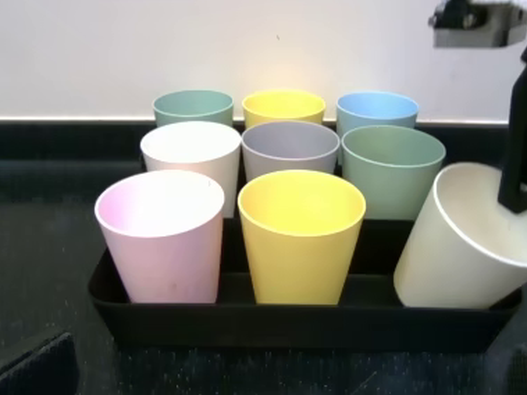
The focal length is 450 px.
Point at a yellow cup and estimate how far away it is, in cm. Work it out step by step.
Pixel: (302, 206)
Edges: (301, 170), (301, 303)
Size in the image = 303 - 170 = 133 px
Real size ≈ 8.4 cm
Depth = focal length · real size / size in the image = 450 · 8.4 / 133 = 28.4 cm
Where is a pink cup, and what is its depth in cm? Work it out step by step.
Pixel: (157, 209)
Edges: (159, 171), (159, 302)
Size in the image = 302 - 171 = 131 px
Real size ≈ 8.0 cm
Depth = focal length · real size / size in the image = 450 · 8.0 / 131 = 27.5 cm
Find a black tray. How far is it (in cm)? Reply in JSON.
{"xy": [370, 323], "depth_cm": 26.1}
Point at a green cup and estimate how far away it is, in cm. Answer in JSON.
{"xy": [383, 181], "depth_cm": 31.6}
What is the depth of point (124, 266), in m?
0.256
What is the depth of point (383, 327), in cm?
26.3
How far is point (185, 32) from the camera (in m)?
0.433
